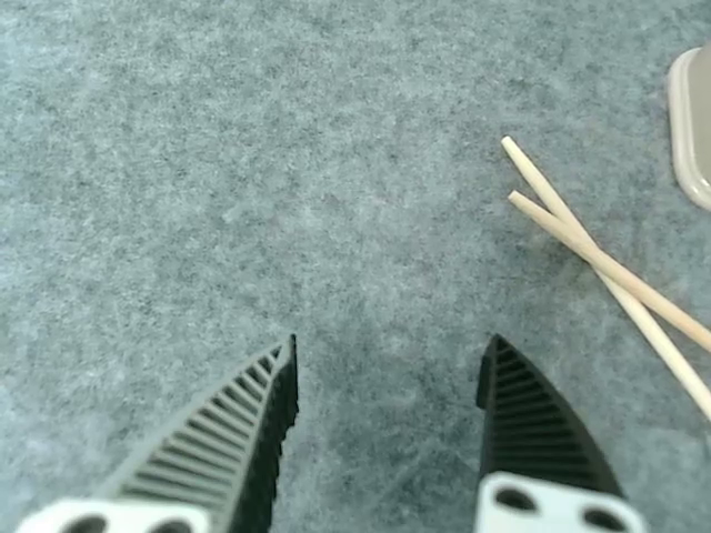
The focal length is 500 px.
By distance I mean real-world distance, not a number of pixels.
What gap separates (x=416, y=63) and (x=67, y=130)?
11.8cm

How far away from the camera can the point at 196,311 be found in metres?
0.154

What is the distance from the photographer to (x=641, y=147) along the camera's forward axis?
166mm

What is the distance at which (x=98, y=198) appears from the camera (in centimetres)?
16.1

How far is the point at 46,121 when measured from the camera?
16.5 centimetres

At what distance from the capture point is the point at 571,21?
17.5 cm

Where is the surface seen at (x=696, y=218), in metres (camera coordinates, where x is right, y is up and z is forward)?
(0.110, 0.017, 0.162)

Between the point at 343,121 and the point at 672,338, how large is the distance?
12.4cm

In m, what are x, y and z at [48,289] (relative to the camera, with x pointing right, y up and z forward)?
(-0.094, -0.006, 0.155)

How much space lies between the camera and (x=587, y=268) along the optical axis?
15.8cm

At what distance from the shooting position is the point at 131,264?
0.157 m

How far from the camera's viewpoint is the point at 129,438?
0.481 feet

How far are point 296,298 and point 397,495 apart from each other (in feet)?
0.213

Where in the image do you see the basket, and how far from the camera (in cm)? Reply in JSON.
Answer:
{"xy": [693, 122], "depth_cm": 16.1}

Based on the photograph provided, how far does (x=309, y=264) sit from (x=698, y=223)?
12.5 centimetres
